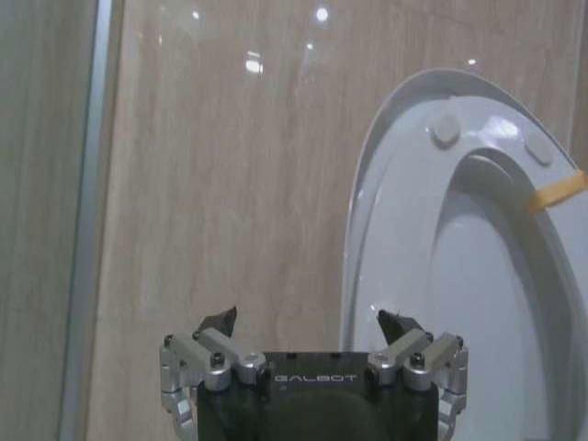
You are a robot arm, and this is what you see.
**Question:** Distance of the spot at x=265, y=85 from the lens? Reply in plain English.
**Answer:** The depth of the spot at x=265, y=85 is 62.7 centimeters.

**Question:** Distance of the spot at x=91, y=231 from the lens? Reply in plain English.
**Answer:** The depth of the spot at x=91, y=231 is 51.7 centimeters.

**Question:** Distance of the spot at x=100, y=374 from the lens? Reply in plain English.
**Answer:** The depth of the spot at x=100, y=374 is 56.8 centimeters.

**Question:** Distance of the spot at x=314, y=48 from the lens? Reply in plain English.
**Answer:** The depth of the spot at x=314, y=48 is 64.3 centimeters.

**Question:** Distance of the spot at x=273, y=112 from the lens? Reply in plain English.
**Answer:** The depth of the spot at x=273, y=112 is 62.9 centimeters.

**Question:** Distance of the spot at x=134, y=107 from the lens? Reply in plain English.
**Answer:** The depth of the spot at x=134, y=107 is 54.8 centimeters.

